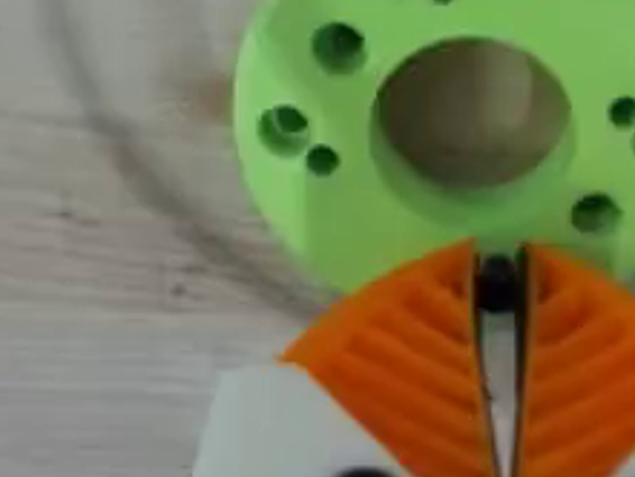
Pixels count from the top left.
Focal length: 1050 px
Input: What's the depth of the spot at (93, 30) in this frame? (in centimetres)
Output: 21.6 centimetres or so.
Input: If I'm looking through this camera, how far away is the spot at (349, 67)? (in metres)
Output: 0.206 metres, roughly.
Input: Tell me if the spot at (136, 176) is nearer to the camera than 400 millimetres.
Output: yes
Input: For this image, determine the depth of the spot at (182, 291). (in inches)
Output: Depth: 9.5 inches.
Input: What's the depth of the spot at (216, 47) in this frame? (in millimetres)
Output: I'd estimate 214 millimetres.
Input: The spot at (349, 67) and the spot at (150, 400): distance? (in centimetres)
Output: They're about 9.8 centimetres apart.
